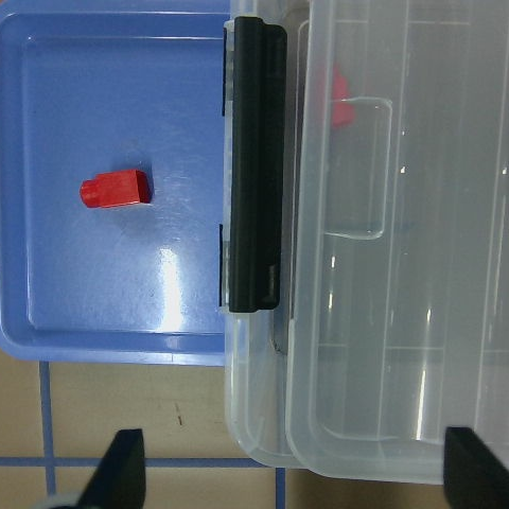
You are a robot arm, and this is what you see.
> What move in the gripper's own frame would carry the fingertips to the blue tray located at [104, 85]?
left by 161 mm; up by 188 mm; forward by 331 mm
